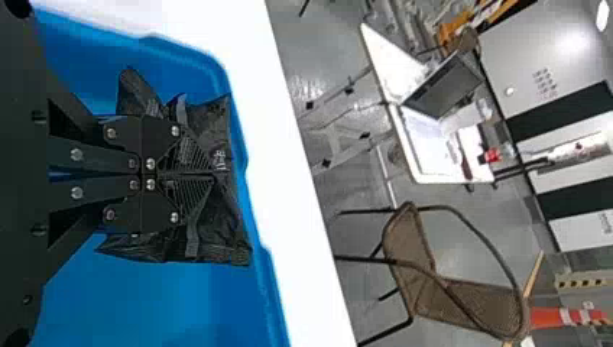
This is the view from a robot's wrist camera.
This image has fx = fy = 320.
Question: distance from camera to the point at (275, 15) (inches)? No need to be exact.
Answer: Approx. 82 inches.

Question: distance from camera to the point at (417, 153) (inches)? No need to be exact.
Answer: Approx. 40 inches.

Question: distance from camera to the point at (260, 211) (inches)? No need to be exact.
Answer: Approx. 16 inches.

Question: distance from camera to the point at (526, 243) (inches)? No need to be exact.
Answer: Approx. 240 inches.

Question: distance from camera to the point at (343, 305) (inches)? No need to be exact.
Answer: Approx. 18 inches.

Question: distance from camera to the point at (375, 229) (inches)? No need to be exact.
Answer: Approx. 81 inches.

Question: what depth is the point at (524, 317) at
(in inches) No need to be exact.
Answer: Approx. 47 inches.

